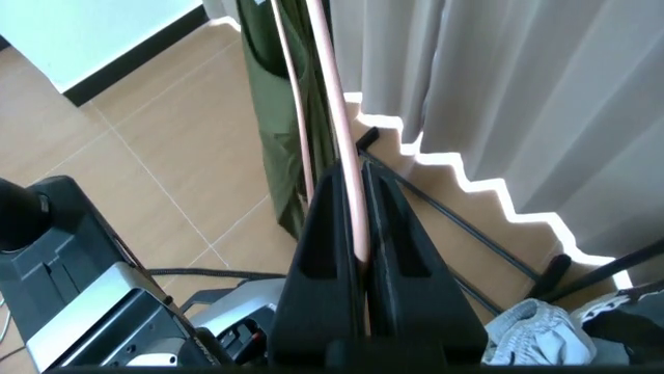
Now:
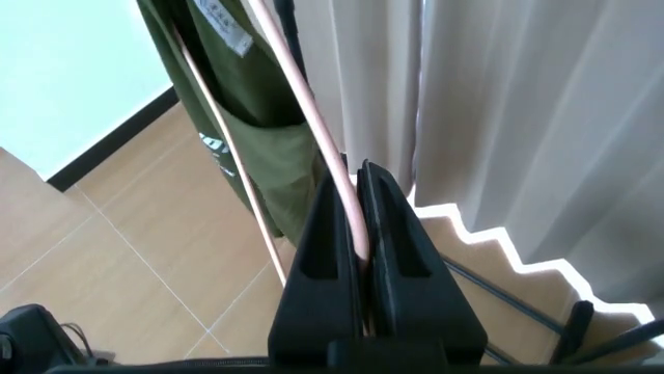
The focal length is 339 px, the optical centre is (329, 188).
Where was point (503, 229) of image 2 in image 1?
[502, 180]
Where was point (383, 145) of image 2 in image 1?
[397, 85]
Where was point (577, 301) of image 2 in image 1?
[557, 254]
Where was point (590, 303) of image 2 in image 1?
[568, 257]
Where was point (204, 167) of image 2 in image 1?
[222, 96]
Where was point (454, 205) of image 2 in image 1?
[458, 154]
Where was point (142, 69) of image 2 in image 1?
out of view
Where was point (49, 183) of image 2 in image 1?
[65, 96]
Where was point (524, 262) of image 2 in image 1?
[517, 212]
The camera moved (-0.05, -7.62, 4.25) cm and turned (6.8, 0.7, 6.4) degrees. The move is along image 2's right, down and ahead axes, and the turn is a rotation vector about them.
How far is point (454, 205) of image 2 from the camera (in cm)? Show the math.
Match in image 1: (458, 154)
Lens distortion: small
Corrected for the turn = (458, 154) rotated by (-6.8, -0.7, -6.4) degrees = (450, 181)
Disparity in y = 181 − 205 = -24 px
Pixels from centre = 181 − 188 = -7 px
Depth = (focal length × move down − pixels from centre × move ahead) / disparity = (339 × (-7.62) − (-7) × 4.25) / (-24) = (-2583.18 − (-29.75)) / (-24) = -2553.43 / (-24) = 106.4 cm
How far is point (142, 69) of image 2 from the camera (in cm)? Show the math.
Match in image 1: out of view, so can't triangulate
Estimated depth ≈ 153.5 cm
